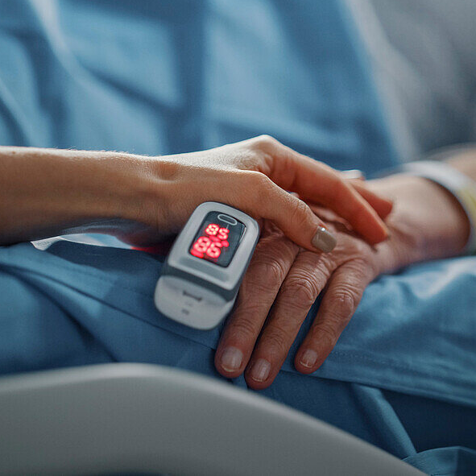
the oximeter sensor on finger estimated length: 5.3 cm
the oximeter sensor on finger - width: 3.2 cm
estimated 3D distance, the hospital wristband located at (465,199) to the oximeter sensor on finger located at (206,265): 22.2 cm
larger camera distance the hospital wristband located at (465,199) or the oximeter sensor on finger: the hospital wristband
